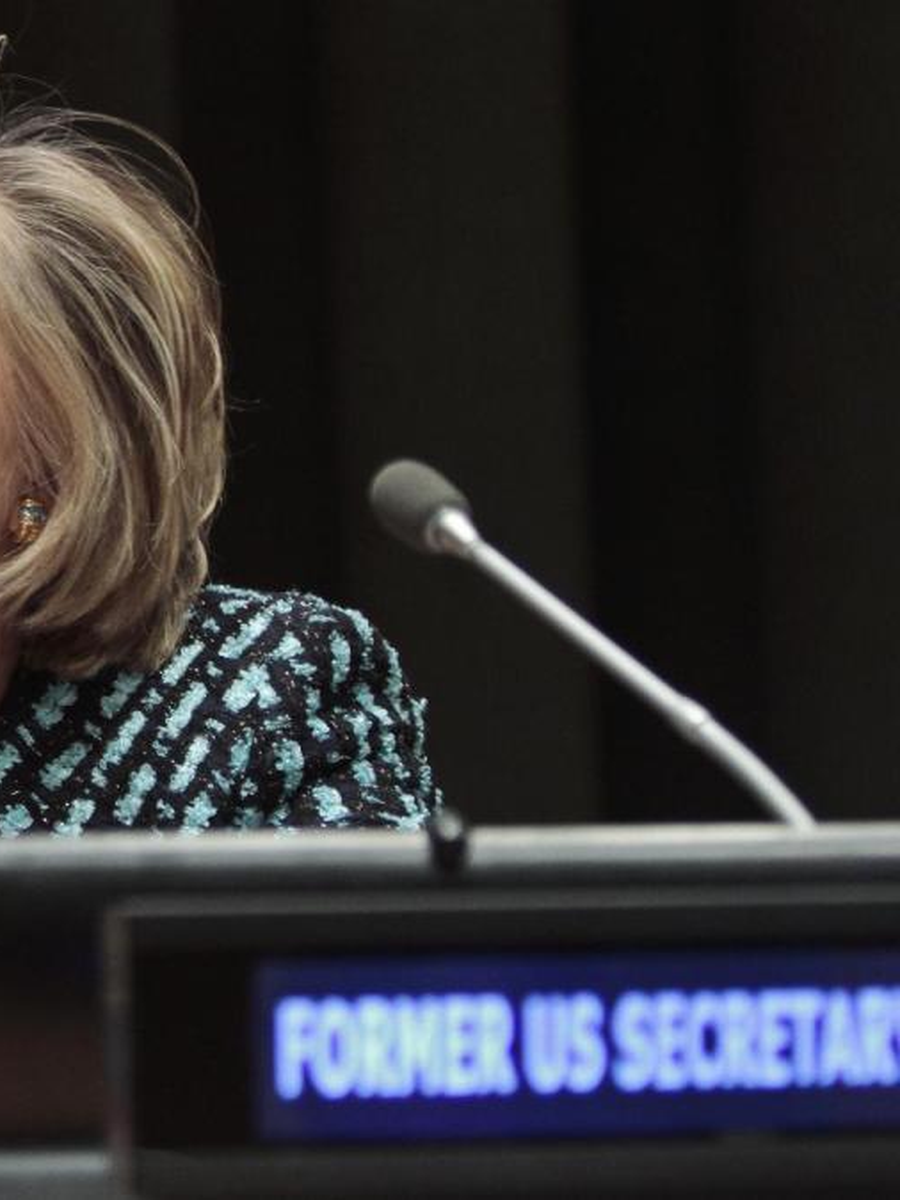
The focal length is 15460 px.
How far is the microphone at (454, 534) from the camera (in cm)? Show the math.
Edge pixels: (378, 472), (807, 828)
Actual span across the view: about 17.8 cm
Span in pixels = sqrt((807 - 378)^2 + (828 - 472)^2) = 557 px
Depth = focal length * actual span / span in pixels = 15460 * 17.8 / 557 = 494.1 cm
